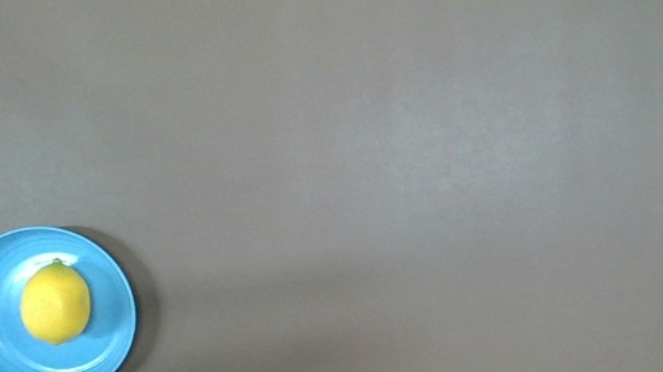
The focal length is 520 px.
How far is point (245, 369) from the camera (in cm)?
62.5
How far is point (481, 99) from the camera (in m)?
0.598
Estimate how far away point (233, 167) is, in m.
0.598
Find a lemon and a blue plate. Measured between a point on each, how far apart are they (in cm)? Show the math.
Lemon: pixel (55, 297), depth ≈ 54.5 cm
Blue plate: pixel (31, 367), depth ≈ 60.6 cm
Offset across the image ≈ 11.2 cm
Depth offset = 60.6 - 54.5 = 6.1 cm
Straight-line distance = sqrt(offset across the image^2 + depth offset^2) = sqrt(11.2^2 + 6.1^2) = 12.8 cm
